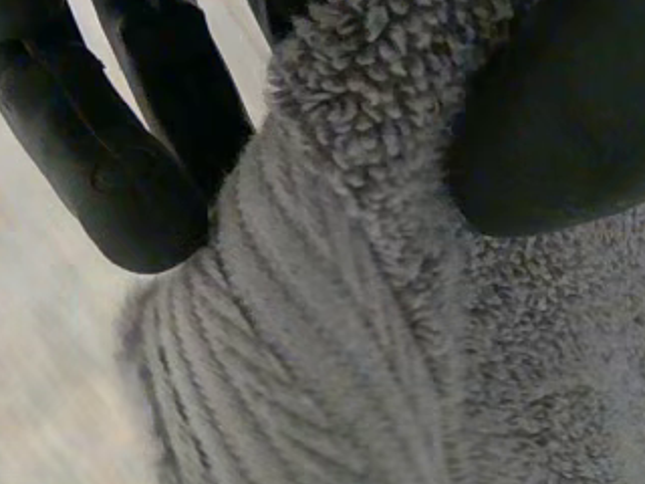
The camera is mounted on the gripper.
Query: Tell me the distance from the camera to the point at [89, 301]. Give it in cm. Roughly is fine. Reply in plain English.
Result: The distance between the camera and the point at [89, 301] comes out to 61 cm.
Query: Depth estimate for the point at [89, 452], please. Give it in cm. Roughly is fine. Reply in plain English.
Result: The distance between the camera and the point at [89, 452] comes out to 61 cm.
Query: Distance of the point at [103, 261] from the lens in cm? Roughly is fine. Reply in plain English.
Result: As far as I can tell, the point at [103, 261] is 62 cm from the camera.
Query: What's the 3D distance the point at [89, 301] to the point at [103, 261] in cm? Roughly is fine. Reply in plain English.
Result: The distance of the point at [89, 301] from the point at [103, 261] is about 3 cm.
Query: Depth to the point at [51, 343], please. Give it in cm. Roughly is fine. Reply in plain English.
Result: The estimated depth of the point at [51, 343] from the camera is 61 cm.
